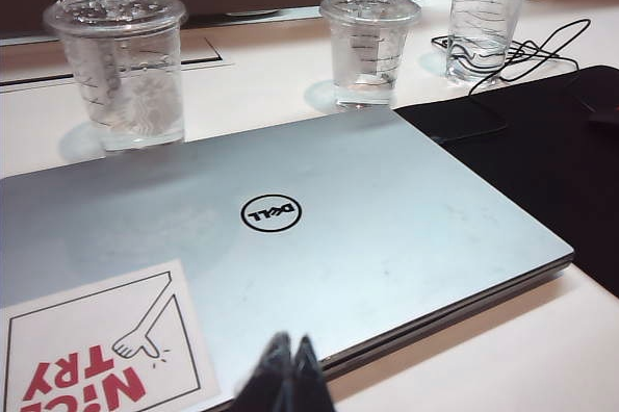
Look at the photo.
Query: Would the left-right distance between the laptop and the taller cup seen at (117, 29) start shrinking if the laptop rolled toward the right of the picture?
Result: no
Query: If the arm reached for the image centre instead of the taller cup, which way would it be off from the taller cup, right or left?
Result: right
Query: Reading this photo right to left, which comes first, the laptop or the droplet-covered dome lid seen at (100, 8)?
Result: the laptop
